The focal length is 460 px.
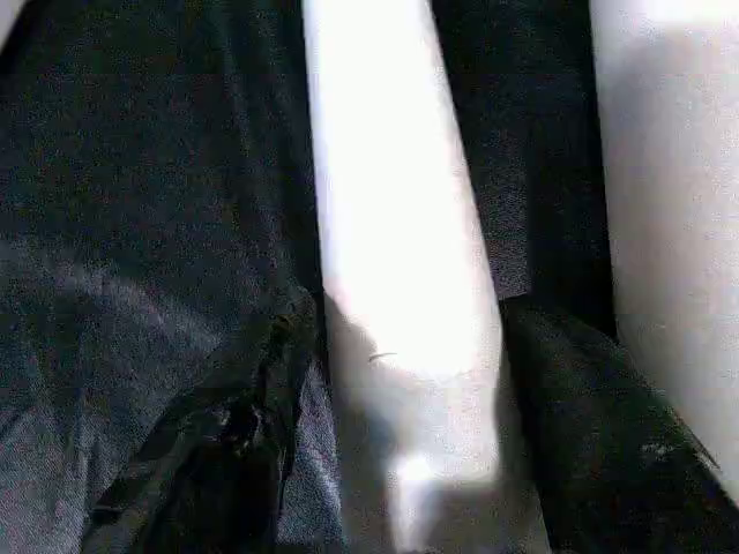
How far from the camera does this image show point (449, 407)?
0.091 meters

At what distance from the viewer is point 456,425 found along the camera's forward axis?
9.0 centimetres

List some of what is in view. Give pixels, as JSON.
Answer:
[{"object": "tube", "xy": [404, 232]}]

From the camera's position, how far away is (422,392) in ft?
0.300

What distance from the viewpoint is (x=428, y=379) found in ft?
0.302
